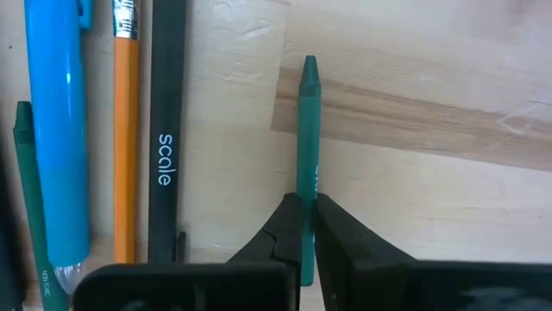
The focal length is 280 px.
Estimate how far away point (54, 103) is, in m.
0.089
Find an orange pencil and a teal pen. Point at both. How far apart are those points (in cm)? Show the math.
Orange pencil: at (131, 72), depth ≈ 9.3 cm
Teal pen: at (309, 106), depth ≈ 9.6 cm
Offset in the image plane ≈ 6.0 cm
Depth offset = 9.6 − 9.3 = 0.3 cm
Distance = √(offset in the image plane² + depth offset²) = √(6.0² + 0.3²) = 6.0 cm
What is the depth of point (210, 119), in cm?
10.1
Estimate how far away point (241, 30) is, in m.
0.094
